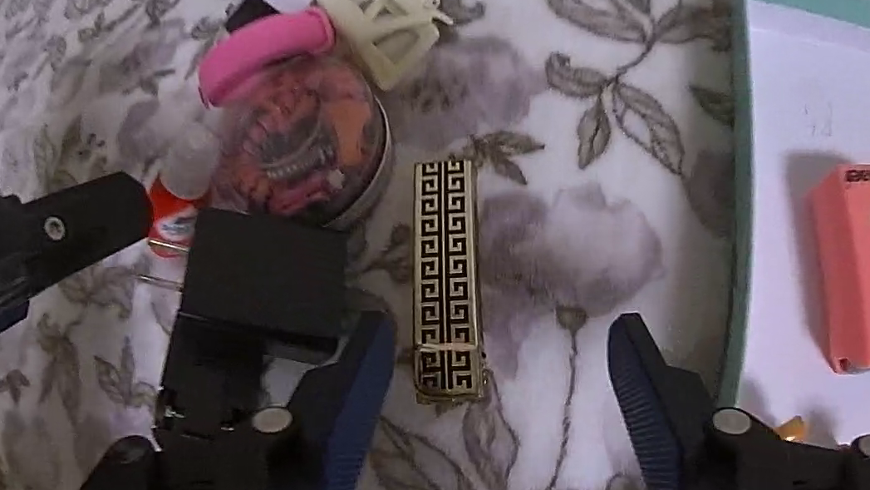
As the image shows it, is the tray at x=830, y=61 left or right of the patterned bar?
1) right
2) left
1)
Quick check: is the patterned bar too wide for fingers that open to 5 cm?
1) No
2) Yes
1)
In the image, is the patterned bar up or down from the tray at x=830, y=61?
1) down
2) up
1)
